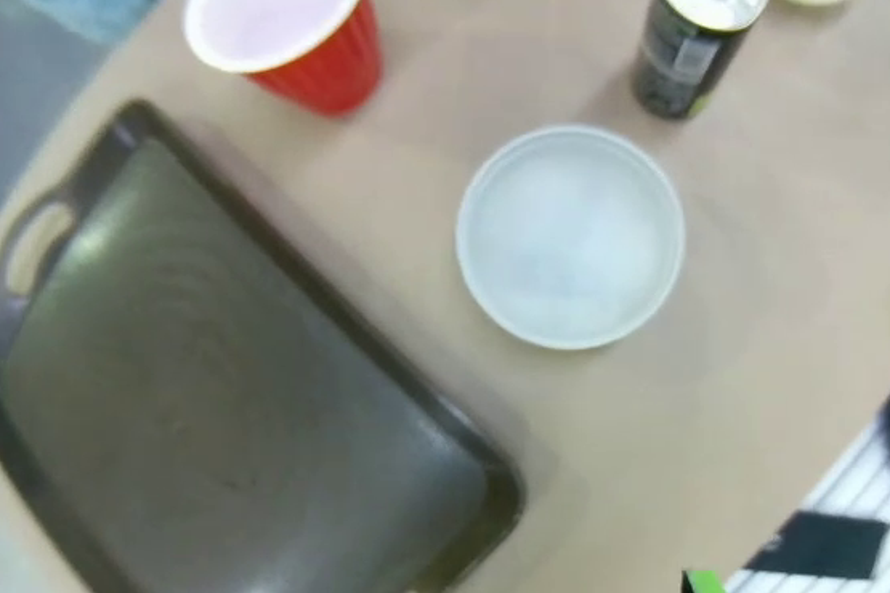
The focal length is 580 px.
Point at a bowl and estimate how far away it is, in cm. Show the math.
Location: (573, 233)
Edges: (489, 157), (650, 318)
Apparent size = √((650 − 489)² + (318 − 157)²) = 228 px
Physical size ≈ 12.8 cm
Depth = focal length × physical size ÷ apparent size = 580 × 12.8 ÷ 228 = 32.6 cm
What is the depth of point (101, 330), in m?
0.304
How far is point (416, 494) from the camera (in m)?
0.325
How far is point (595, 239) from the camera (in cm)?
32.3
